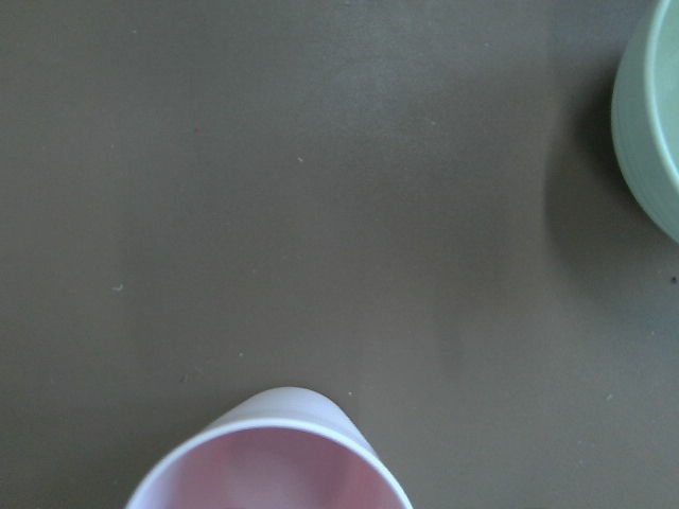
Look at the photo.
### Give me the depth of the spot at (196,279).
202 mm.

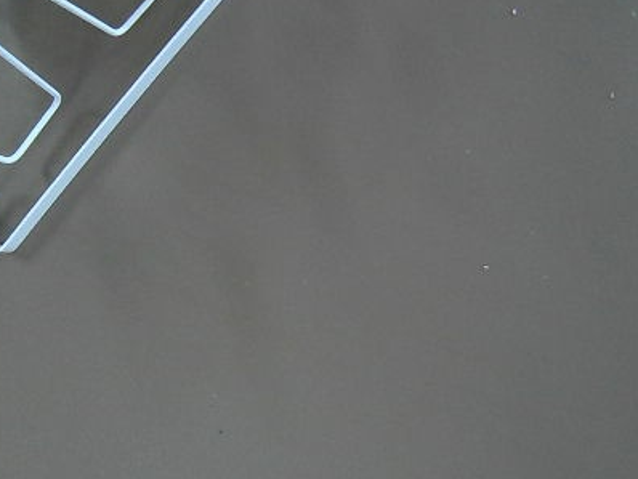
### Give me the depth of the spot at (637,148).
379 mm.

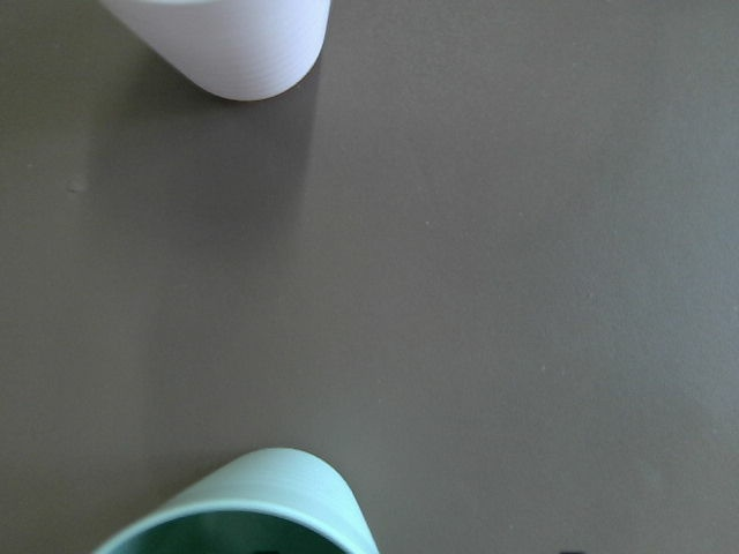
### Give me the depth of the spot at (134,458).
186 mm.

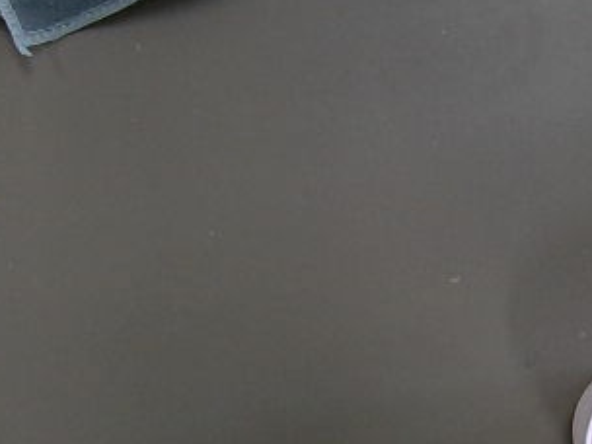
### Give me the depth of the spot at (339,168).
386 mm.

